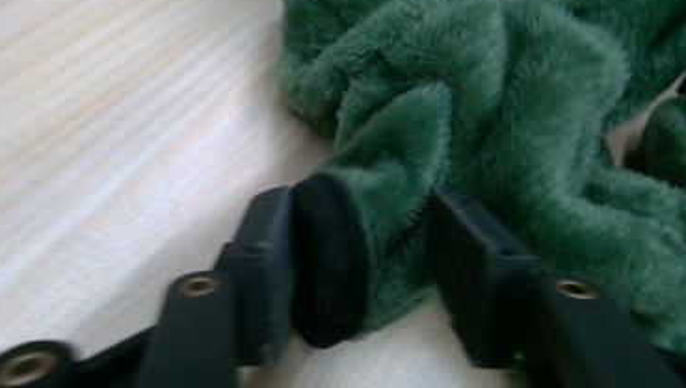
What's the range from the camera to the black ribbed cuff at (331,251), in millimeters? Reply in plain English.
The black ribbed cuff at (331,251) sits 88mm from the camera.
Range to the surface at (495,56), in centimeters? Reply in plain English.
The estimated depth of the surface at (495,56) from the camera is 9.4cm.
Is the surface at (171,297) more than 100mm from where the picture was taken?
No
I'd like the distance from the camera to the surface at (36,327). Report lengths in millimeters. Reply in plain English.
The surface at (36,327) is at a depth of 101mm.
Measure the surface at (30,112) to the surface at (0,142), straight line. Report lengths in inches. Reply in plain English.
From the surface at (30,112) to the surface at (0,142) it is 0.5in.
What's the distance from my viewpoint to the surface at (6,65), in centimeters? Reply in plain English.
The depth of the surface at (6,65) is 12.7cm.
